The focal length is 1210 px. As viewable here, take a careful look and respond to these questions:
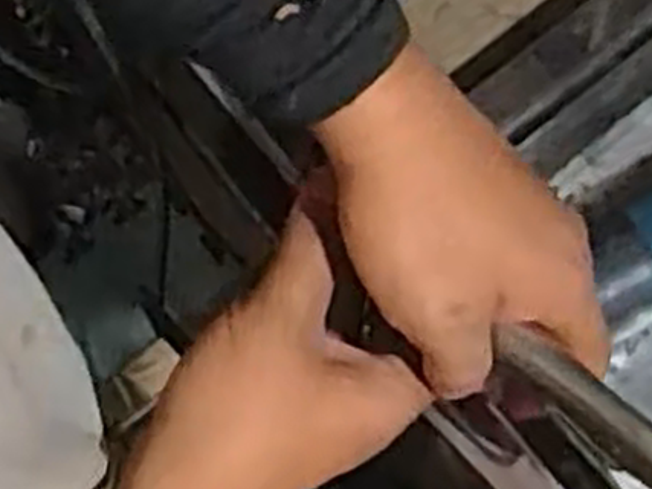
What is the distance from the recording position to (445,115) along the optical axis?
40.7cm

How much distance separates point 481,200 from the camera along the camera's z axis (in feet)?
1.32

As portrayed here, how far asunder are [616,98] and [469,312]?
28.3 centimetres

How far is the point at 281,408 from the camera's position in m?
0.41

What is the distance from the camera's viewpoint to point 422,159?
0.40 m

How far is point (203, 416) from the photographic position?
405 millimetres

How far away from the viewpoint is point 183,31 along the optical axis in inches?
15.62

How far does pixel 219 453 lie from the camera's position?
1.314 ft

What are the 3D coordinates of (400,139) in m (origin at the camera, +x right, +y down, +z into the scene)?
(0.025, -0.034, 0.401)

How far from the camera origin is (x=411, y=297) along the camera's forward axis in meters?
0.40

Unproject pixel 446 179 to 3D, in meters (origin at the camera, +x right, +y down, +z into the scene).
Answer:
(0.040, -0.021, 0.401)

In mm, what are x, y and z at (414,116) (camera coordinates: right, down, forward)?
(30, -42, 403)

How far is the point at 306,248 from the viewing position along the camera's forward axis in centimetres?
43.2
